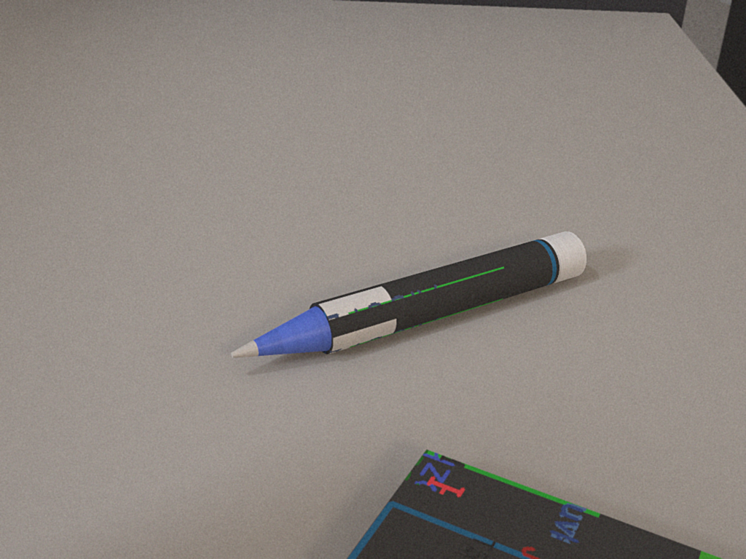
(1) I'd like the distance from the camera to the spot at pixel (x=434, y=1). Measure in cm.
Solution: 71.1 cm.
(2) distance the marker located at (x=423, y=298) and the spot at pixel (x=692, y=101)
Measure in cm.
Solution: 29.6 cm.
(3) Find out if the spot at pixel (x=404, y=553) is farther than 40 cm from the camera
Yes or no?
Solution: No.
(4) What distance is the spot at pixel (x=545, y=526) from the camera at (cm)?
Solution: 23.9 cm.
(5) Which is closest to the camera between the marker located at (x=423, y=298) and the spot at pixel (x=516, y=529)?
Solution: The spot at pixel (x=516, y=529).
(6) Depth-wise, which is further back, the spot at pixel (x=438, y=253) or the spot at pixel (x=424, y=425)?
Solution: The spot at pixel (x=438, y=253).
